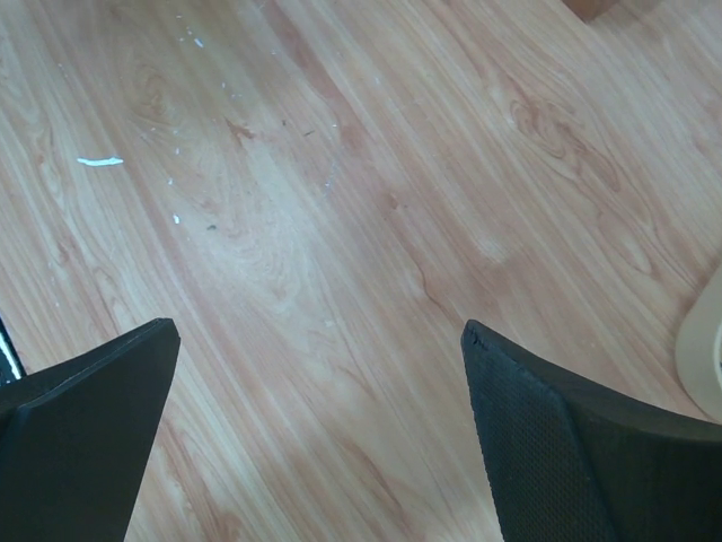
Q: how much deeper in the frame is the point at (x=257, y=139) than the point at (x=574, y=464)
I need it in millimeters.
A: 235 millimeters.
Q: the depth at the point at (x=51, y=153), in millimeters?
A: 324 millimeters.
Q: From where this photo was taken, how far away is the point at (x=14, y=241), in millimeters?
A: 317 millimeters.
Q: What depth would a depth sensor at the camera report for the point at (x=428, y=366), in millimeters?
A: 289 millimeters.
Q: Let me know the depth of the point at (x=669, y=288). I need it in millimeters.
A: 287 millimeters.
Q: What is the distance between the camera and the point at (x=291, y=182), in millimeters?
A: 310 millimeters.
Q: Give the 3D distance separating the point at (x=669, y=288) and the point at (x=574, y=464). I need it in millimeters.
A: 251 millimeters.
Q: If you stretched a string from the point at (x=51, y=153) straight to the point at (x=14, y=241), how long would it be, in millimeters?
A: 66 millimeters.
